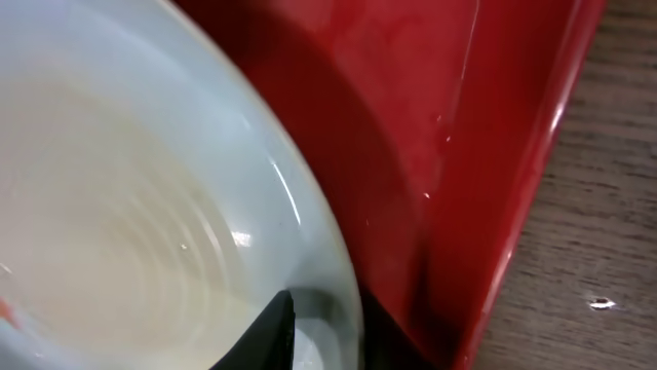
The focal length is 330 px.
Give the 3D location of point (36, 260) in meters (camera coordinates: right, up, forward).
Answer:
(-0.098, -0.026, 0.111)

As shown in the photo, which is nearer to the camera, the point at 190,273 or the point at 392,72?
the point at 392,72

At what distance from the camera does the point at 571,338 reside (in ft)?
0.304

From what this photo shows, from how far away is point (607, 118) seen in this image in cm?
7.0

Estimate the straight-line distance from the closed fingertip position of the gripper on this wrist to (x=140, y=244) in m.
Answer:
0.058

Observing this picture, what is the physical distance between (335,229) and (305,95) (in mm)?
34

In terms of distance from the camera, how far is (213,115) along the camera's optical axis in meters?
0.080

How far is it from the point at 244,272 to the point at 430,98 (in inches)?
2.68

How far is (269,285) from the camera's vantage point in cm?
9.5

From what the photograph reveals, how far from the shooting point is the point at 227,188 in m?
0.087

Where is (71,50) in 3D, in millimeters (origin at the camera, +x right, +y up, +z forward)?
(-62, 32, 80)

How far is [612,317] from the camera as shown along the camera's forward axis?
0.088 metres

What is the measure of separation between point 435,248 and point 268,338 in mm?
47

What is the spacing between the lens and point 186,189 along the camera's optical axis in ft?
0.293

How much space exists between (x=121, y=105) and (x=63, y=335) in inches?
3.91

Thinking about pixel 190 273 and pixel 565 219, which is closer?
pixel 565 219

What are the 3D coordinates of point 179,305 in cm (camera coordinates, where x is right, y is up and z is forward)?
(-4.7, -3.9, 10.7)

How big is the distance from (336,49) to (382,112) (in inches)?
0.68

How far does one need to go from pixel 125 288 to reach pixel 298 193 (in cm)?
7.2

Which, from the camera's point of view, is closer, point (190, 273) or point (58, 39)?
point (58, 39)

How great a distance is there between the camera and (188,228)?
94mm

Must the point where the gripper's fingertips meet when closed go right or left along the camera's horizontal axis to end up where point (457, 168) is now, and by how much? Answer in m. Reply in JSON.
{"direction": "right", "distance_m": 0.030}

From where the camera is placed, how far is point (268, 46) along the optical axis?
0.077m

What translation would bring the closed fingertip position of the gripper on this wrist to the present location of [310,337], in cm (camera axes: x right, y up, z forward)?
(-0.4, -0.9, 0.0)

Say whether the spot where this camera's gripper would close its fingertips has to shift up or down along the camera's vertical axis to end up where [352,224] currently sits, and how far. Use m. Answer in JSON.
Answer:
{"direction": "up", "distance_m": 0.024}
